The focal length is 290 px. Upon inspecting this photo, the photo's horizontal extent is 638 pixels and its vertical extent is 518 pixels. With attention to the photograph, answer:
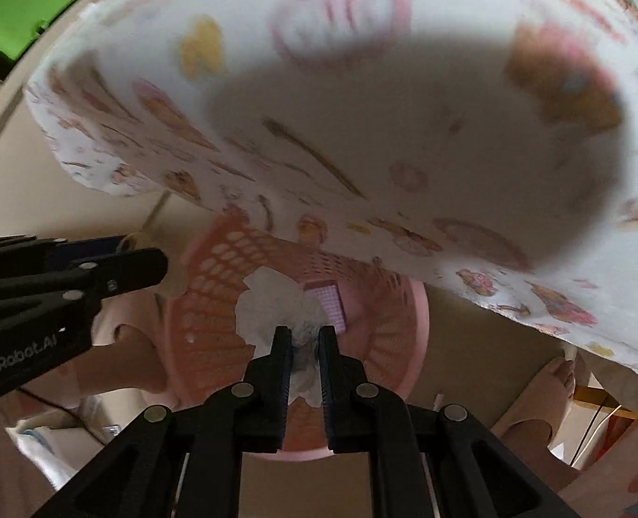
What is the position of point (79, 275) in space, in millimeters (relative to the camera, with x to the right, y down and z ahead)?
(-85, 6, 75)

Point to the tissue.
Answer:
(273, 305)

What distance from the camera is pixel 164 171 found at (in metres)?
0.175

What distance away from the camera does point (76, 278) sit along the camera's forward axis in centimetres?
7.3

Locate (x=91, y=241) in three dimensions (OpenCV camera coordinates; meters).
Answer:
(-0.117, -0.009, 0.114)

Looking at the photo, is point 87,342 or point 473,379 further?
point 473,379

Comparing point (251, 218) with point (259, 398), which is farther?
point (251, 218)

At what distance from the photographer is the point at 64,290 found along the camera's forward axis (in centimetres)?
6.7

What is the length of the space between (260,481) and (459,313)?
17.31 inches

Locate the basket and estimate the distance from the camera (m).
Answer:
(212,282), 0.302 m

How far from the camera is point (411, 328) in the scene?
0.224 m

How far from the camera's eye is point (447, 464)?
0.171ft

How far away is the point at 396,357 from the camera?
10.03 inches

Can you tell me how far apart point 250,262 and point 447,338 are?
0.304 meters

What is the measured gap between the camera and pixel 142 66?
59 mm

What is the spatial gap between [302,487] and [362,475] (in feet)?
0.339

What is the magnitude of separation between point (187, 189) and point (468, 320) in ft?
1.342

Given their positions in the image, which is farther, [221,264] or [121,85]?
[221,264]

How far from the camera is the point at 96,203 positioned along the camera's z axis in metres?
0.365
